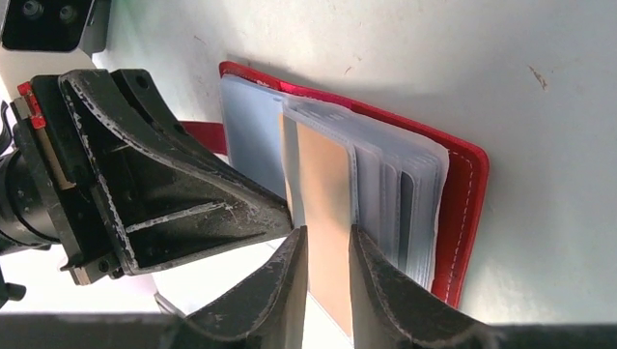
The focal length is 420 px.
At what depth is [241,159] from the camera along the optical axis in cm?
23.0

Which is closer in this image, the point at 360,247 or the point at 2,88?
the point at 360,247

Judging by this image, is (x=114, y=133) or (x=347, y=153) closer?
(x=347, y=153)

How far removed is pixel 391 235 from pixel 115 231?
133 millimetres

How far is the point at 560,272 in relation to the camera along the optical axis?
0.11 metres

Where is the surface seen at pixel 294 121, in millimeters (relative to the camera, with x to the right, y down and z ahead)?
(-5, -20, 164)

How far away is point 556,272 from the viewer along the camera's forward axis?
10.7 centimetres

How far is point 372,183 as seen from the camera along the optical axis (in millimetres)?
133

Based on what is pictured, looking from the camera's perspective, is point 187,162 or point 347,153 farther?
point 187,162

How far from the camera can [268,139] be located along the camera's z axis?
197 mm

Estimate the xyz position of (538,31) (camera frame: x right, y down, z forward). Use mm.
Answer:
(53, -33, 94)

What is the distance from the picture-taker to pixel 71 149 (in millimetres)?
192

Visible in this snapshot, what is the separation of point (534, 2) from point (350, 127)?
2.57 inches

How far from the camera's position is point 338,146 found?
0.14 meters

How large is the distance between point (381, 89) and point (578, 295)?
0.09 meters

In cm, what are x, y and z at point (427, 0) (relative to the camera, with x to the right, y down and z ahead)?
(3.3, -4.9, 11.7)

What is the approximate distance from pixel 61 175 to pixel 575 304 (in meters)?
0.21

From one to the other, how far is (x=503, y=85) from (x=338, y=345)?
6.92 inches

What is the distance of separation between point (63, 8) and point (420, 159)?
0.627ft

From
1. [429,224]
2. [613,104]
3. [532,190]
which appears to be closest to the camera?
[613,104]

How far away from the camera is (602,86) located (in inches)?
3.40

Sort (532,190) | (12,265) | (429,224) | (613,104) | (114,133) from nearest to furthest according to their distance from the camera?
1. (613,104)
2. (532,190)
3. (429,224)
4. (114,133)
5. (12,265)

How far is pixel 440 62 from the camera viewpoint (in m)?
0.12
